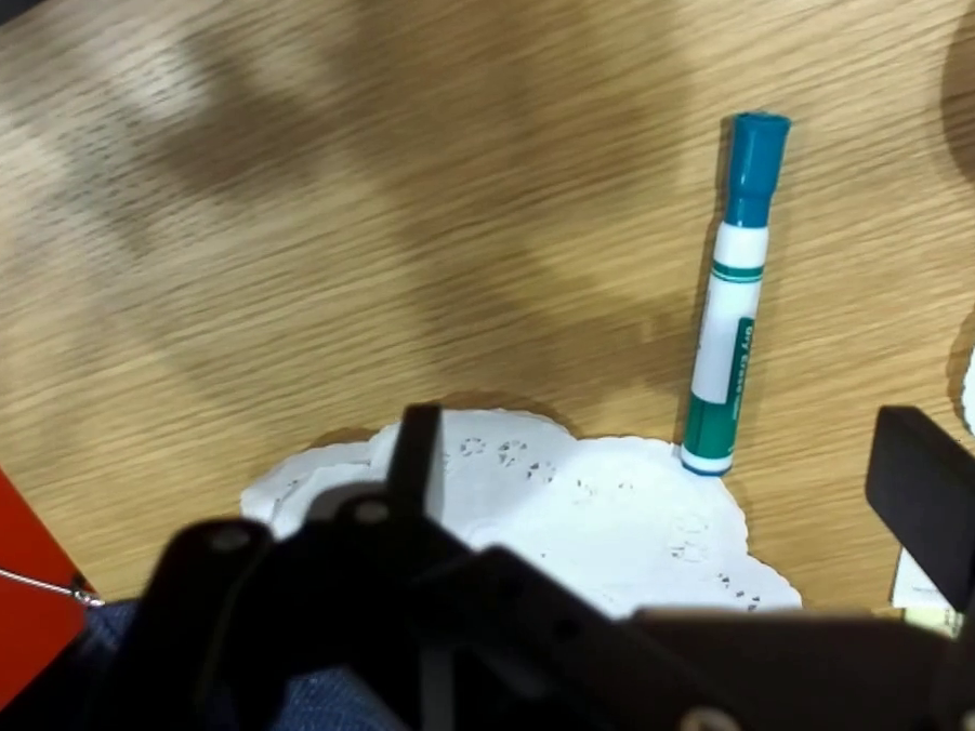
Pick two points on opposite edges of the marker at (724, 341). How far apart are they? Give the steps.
True size ≈ 12.9 cm
Edges: (702, 473), (763, 112)
Apparent size = √((763 - 702)² + (473 - 112)²) = 366 px
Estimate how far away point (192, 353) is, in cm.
31.6
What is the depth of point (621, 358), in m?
0.30
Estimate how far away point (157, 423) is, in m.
0.33
